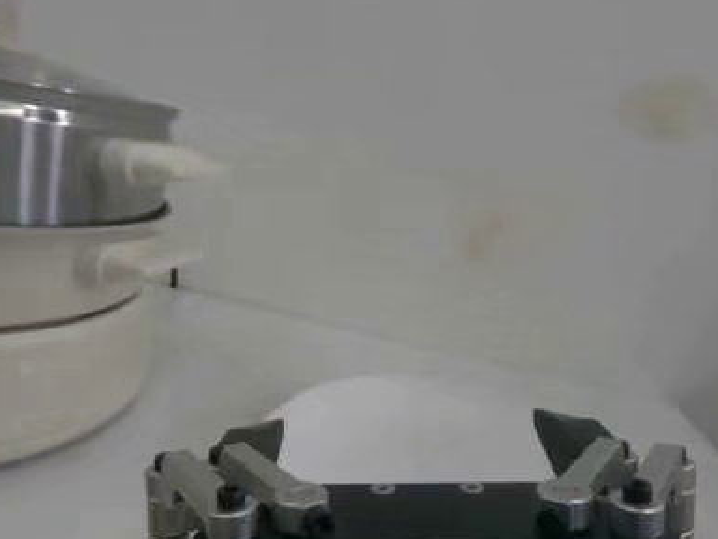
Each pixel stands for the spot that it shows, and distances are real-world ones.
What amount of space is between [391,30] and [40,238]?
18.48 inches

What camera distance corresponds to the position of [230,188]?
745mm

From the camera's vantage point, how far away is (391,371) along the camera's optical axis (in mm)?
643

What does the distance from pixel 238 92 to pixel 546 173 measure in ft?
1.191

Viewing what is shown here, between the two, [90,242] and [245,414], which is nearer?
[90,242]

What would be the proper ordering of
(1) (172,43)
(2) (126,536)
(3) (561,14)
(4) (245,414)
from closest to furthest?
(2) (126,536) < (4) (245,414) < (3) (561,14) < (1) (172,43)

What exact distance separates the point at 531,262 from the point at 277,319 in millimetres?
303

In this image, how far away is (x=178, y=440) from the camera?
1.446ft

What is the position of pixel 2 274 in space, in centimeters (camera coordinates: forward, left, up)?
(33.5, 18.8, -0.3)

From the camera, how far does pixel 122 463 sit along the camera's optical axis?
402mm

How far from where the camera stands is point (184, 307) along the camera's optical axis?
28.12 inches

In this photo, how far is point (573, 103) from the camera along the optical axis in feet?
2.180

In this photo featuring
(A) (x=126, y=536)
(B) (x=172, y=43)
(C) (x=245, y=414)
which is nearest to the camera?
(A) (x=126, y=536)

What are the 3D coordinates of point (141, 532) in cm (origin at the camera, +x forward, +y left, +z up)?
(34.2, 11.9, -14.4)

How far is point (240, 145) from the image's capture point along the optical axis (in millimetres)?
734

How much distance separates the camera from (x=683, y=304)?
27.11 inches

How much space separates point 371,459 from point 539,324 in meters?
0.345

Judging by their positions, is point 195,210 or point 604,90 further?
point 195,210

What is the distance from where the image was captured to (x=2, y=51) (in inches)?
15.32

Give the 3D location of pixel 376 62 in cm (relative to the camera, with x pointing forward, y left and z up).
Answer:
(69.1, -2.0, 22.9)

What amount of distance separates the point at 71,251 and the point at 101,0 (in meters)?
0.500

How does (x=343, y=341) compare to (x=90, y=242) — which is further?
(x=343, y=341)

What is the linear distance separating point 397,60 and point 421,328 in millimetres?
307
